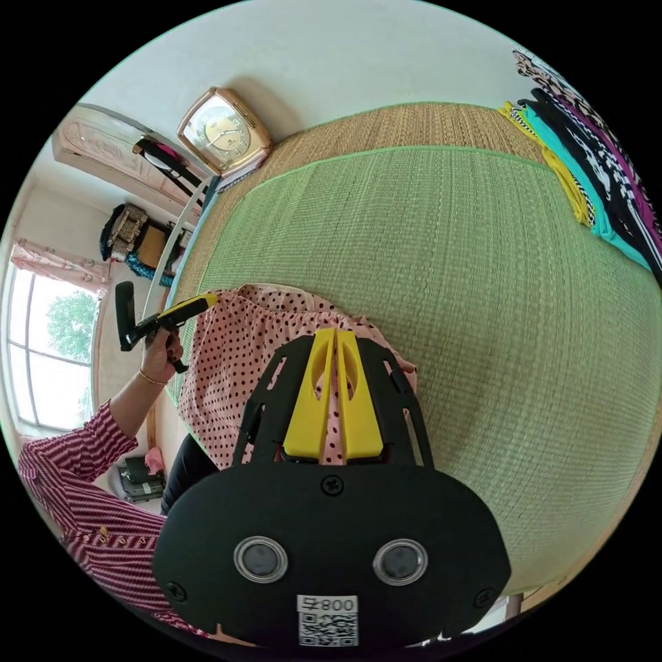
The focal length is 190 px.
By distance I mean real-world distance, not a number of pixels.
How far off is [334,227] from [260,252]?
0.183 meters

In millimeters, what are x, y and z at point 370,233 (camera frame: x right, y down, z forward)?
(60, -154, 256)

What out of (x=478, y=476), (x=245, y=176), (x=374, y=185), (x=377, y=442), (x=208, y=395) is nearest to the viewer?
(x=377, y=442)

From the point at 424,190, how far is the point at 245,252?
40.2 centimetres

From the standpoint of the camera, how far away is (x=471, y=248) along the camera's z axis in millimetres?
186

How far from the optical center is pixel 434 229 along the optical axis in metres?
0.212

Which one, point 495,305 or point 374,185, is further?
point 374,185

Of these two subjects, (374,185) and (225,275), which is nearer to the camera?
(374,185)

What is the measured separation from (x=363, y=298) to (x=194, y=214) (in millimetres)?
2051

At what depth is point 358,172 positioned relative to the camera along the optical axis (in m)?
0.288

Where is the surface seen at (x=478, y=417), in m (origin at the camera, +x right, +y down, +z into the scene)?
(0.157, 0.083, 0.158)

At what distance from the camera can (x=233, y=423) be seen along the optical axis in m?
0.296

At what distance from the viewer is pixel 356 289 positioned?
0.254 metres

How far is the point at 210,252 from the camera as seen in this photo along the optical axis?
545 mm

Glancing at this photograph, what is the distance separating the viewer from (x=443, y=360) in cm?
18.8

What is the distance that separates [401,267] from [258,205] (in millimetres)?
455

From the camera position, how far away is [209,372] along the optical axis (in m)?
0.349

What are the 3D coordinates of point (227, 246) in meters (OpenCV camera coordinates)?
(-0.297, -0.266, 0.480)

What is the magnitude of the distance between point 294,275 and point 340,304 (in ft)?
0.361

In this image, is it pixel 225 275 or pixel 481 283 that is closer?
pixel 481 283

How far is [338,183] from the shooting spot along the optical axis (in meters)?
0.307

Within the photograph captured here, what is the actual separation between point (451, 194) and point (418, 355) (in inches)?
9.62

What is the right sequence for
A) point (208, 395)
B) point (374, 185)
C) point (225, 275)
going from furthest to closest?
point (225, 275) > point (208, 395) > point (374, 185)
